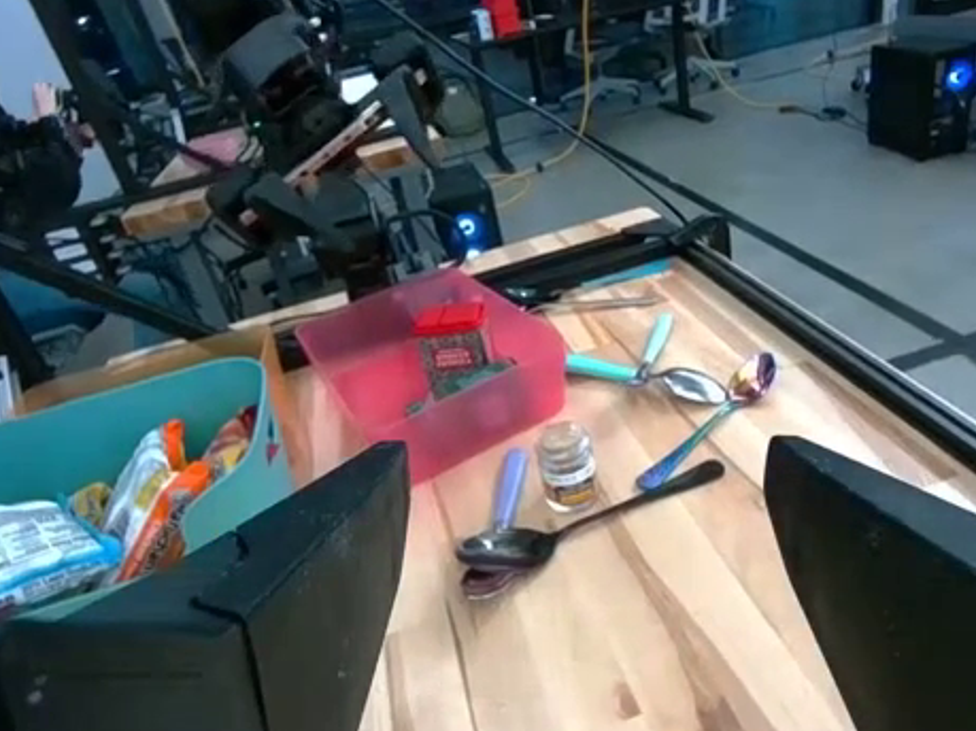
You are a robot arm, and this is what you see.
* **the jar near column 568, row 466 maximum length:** 0.06 m.
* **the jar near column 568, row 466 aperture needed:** 0.04 m.
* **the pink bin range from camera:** 0.75 m.
